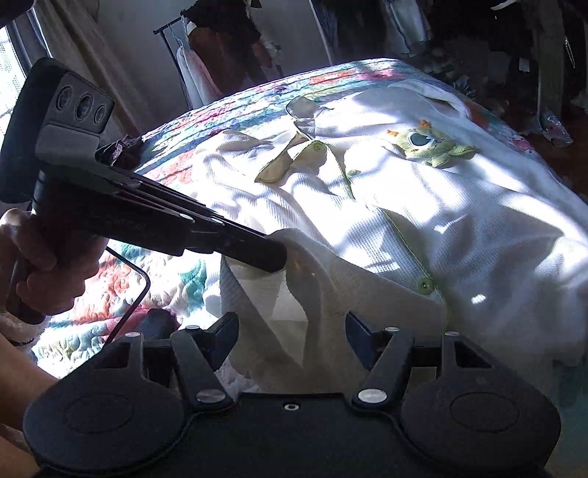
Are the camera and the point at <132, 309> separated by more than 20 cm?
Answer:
yes
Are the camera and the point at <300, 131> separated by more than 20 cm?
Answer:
yes
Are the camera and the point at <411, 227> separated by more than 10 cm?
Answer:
yes
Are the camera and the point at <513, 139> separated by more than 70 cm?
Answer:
no
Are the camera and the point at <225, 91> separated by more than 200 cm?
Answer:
no
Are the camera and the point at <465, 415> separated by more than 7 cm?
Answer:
no
